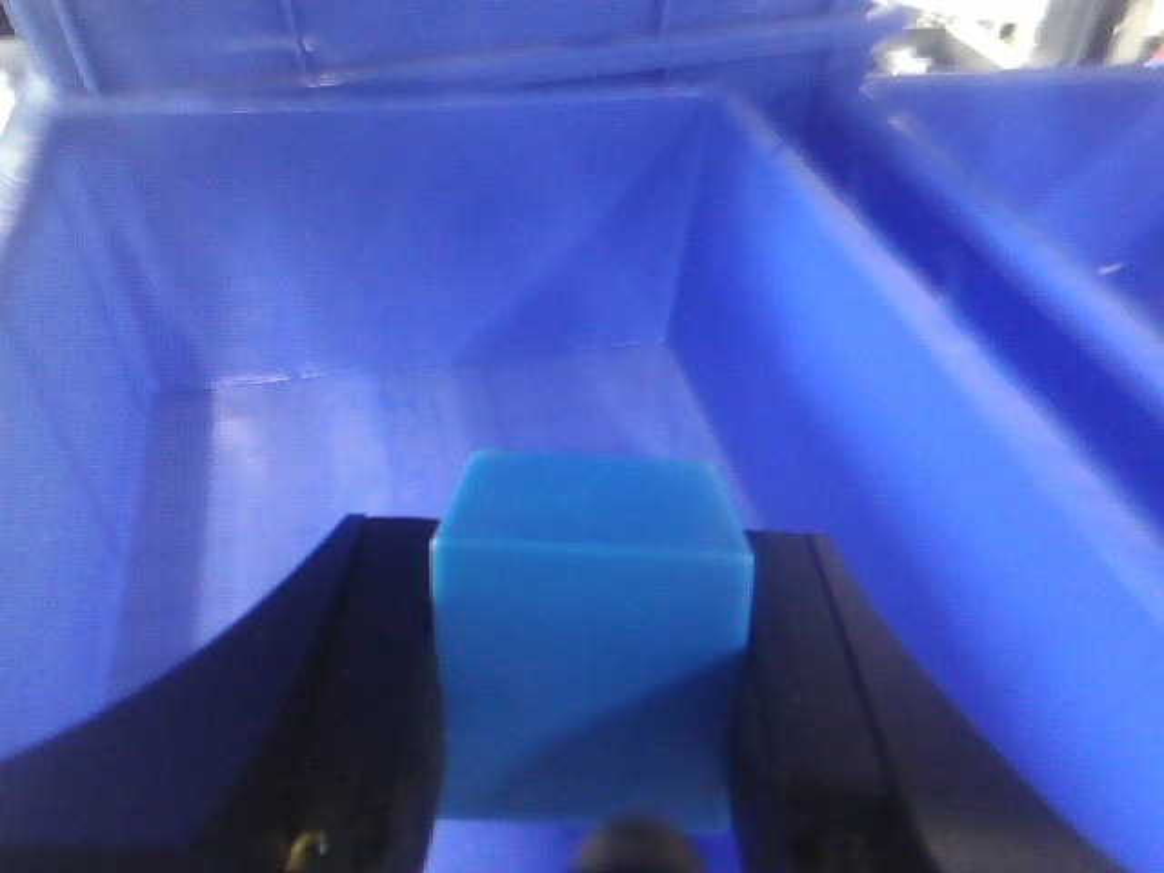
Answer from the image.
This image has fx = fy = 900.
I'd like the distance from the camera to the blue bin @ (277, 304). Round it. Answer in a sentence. The blue bin @ (277, 304) has a depth from the camera of 50 centimetres.
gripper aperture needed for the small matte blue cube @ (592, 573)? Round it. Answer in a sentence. The estimated width of the small matte blue cube @ (592, 573) is 3 centimetres.
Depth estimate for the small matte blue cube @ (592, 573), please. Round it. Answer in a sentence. Along the camera's viewing axis, the small matte blue cube @ (592, 573) is 9 centimetres out.
